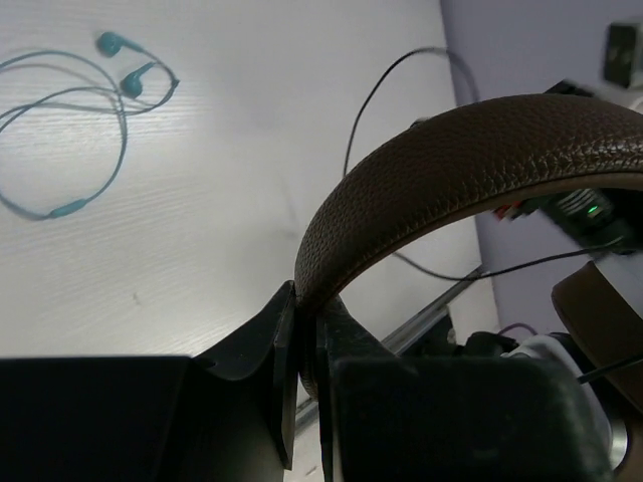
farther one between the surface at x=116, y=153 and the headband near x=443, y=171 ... surface at x=116, y=153
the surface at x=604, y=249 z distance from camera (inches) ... 12.1
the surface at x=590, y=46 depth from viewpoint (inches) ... 24.3
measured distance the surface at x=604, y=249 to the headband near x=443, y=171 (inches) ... 11.4
